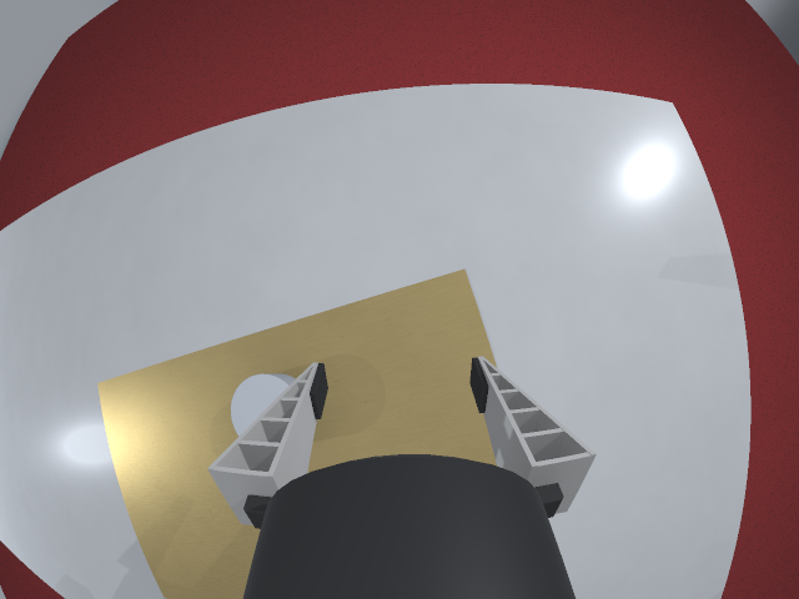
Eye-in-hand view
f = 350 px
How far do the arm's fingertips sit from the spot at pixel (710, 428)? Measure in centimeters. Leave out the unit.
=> 31.3
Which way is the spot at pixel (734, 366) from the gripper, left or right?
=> right
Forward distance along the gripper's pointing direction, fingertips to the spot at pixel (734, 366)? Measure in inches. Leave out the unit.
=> 2.1
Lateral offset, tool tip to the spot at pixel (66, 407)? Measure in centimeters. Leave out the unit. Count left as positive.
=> +41.0
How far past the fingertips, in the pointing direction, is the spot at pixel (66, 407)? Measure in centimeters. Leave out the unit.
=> 9.1
